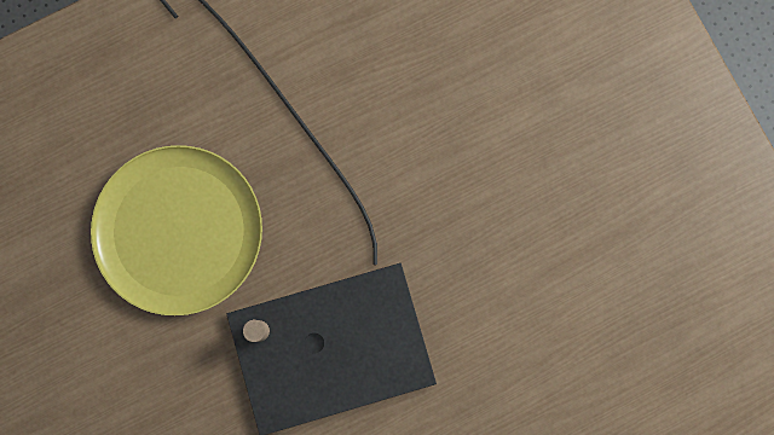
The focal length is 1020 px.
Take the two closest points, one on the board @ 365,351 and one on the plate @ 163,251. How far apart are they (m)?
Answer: 0.010
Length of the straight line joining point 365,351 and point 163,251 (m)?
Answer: 0.190
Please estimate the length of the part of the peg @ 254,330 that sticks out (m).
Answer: 0.031
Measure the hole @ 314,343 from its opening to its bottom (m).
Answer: 0.005
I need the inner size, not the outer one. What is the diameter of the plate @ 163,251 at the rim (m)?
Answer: 0.140
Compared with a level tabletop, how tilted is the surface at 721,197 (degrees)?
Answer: 0
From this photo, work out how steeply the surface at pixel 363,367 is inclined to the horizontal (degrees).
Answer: 0
